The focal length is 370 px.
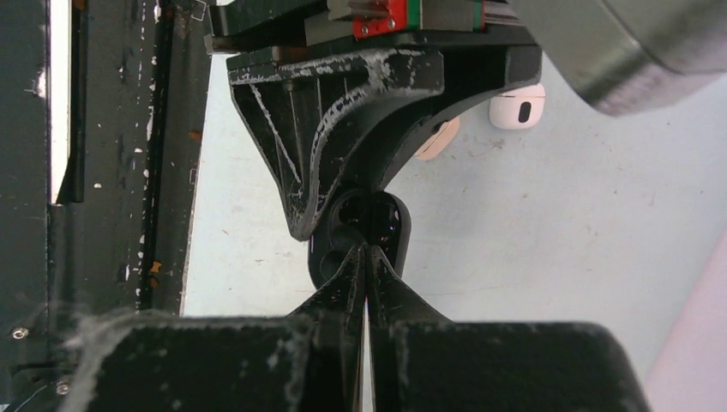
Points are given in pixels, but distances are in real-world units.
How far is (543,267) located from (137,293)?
42.6cm

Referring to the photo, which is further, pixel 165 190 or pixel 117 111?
pixel 165 190

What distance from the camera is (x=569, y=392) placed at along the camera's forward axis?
3.0 centimetres

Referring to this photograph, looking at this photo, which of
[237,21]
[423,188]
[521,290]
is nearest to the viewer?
[237,21]

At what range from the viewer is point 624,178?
436 mm

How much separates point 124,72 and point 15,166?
0.096 metres

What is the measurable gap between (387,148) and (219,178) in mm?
186

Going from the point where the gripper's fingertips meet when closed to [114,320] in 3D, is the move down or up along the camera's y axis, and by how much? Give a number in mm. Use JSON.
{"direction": "down", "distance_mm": 76}

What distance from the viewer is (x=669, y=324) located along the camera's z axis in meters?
0.569

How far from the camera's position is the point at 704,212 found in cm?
50.5

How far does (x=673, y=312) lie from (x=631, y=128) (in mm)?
339

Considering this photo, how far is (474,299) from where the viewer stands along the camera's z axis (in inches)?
16.68

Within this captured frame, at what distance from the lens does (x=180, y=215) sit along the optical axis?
297 millimetres

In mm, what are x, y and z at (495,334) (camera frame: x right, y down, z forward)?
(12, 12, 34)

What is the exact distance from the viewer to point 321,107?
116 millimetres

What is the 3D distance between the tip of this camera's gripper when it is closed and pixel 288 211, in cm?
4.9

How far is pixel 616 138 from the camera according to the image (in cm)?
41.2

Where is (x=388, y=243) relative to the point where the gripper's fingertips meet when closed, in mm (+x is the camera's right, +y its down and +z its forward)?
(11, -1, 24)

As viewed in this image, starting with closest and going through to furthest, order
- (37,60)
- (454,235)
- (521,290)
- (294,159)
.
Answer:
1. (294,159)
2. (37,60)
3. (454,235)
4. (521,290)

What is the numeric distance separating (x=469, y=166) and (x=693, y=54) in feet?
1.058

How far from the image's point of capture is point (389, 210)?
0.171m

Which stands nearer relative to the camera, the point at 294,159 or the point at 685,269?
the point at 294,159

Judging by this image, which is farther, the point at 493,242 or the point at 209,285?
the point at 493,242

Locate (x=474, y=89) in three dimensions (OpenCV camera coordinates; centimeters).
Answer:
(3.4, -3.7, 11.7)

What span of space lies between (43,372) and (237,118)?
0.842ft

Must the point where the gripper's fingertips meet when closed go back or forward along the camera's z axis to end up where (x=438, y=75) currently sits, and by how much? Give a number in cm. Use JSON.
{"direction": "back", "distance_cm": 5.7}

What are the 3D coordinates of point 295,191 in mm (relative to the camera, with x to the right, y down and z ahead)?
(-32, -7, 167)
